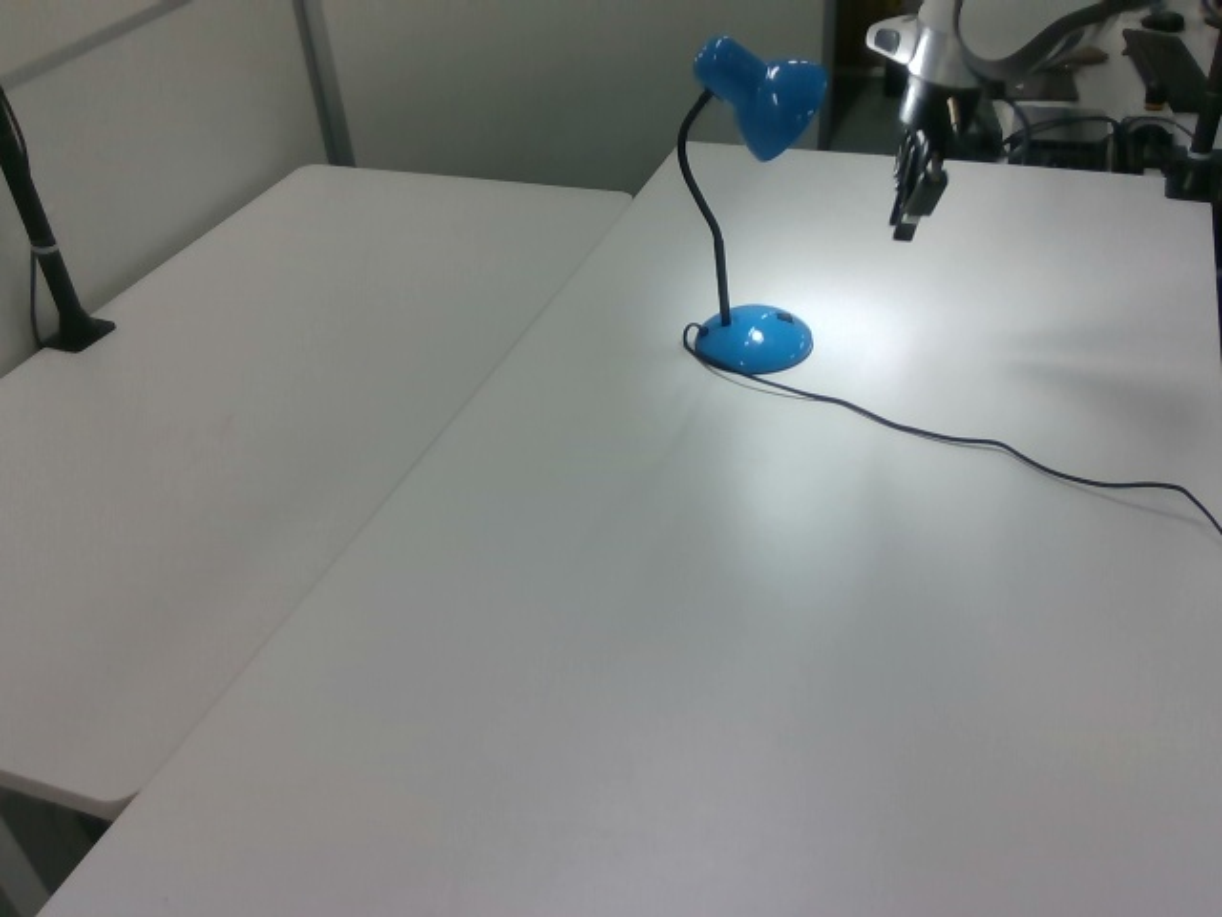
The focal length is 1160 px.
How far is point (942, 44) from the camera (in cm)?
111.4
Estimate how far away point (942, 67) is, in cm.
112.6
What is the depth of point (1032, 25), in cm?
96.6
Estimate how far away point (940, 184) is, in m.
1.180
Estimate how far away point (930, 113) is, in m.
1.163
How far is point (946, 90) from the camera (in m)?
1.185
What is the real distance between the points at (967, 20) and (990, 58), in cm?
3.8
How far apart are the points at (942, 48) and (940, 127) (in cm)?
8.1
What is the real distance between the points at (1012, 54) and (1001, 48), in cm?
1.1
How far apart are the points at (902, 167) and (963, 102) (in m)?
0.112
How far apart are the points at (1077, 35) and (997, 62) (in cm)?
8.7
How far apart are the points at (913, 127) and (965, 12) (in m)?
0.192
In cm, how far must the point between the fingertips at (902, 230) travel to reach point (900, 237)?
2.4
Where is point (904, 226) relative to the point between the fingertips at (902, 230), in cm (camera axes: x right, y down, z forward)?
-0.6, 0.2, -3.3
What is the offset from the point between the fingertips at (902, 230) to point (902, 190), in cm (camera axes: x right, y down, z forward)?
-0.3, -4.2, -1.1
